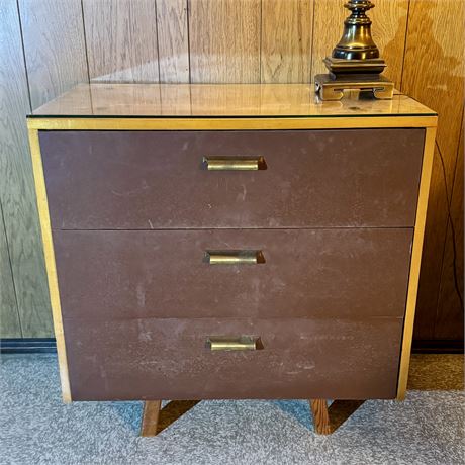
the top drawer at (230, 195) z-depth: 1.590 m.
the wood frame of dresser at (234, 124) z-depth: 1.534 m.
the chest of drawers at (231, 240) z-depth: 1.626 m.
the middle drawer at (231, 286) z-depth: 1.669 m.
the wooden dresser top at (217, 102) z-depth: 1.669 m.
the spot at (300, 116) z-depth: 1.539 m.
